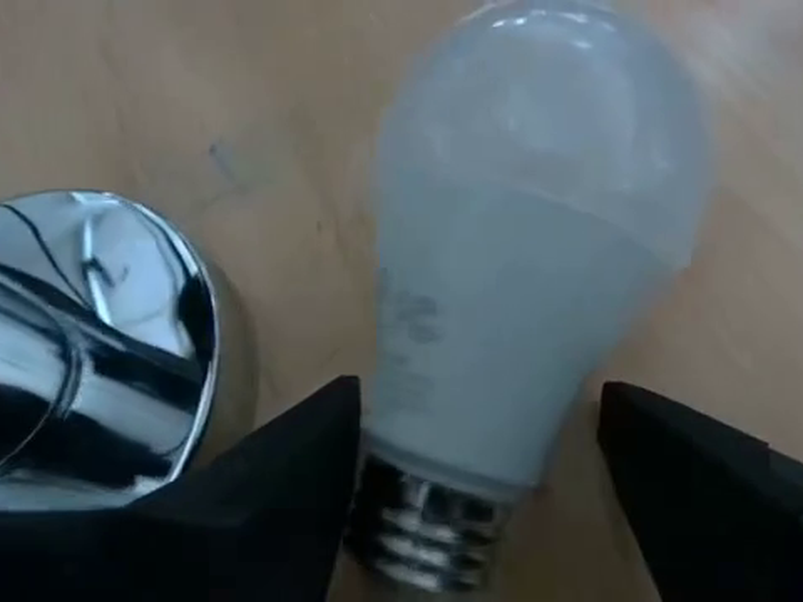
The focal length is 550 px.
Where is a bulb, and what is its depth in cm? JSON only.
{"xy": [544, 169], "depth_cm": 9.3}
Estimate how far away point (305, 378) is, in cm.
11.4
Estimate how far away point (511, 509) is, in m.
0.094
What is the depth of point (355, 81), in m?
0.155
